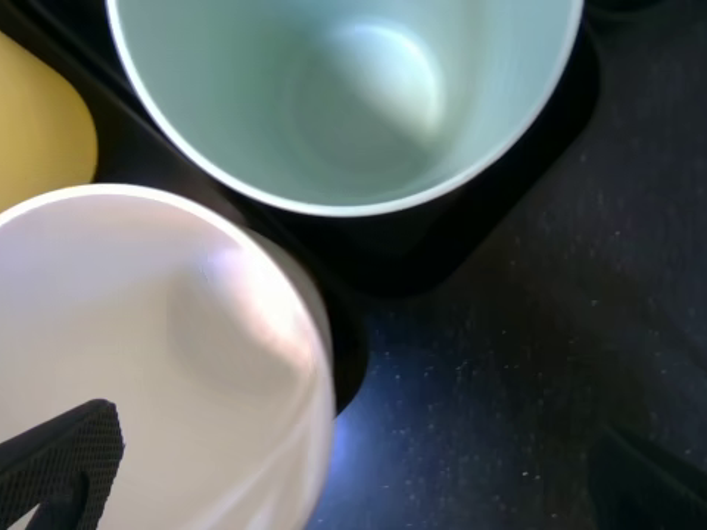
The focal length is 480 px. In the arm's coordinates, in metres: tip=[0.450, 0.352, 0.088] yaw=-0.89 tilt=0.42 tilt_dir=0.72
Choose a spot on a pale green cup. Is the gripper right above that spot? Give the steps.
Pale green cup: pixel (342, 103)
Going straight down, the gripper lands at: (359, 344)
Gap right in the image ≈ -0.008 m
Gap up in the image ≈ 0.080 m
Image right, in the arm's axes = (cos(yaw), sin(yaw)) = (cos(-0.89), sin(-0.89)) = (0.629, -0.777)
Image up, in the arm's axes = (-sin(yaw), cos(yaw)) = (0.777, 0.629)
Move = gap right × image right + gap up × image up = -0.008 × (0.629, -0.777) + 0.080 × (0.777, 0.629) = (0.057, 0.057) m
New position = tip + move = (0.450, 0.352) + (0.057, 0.057) = (0.507, 0.409) m
Distance to move = √(0.057² + 0.057²) = 0.081 m
Lined up (within 0.02 m)? 0.081 ≥ 0.02, so no
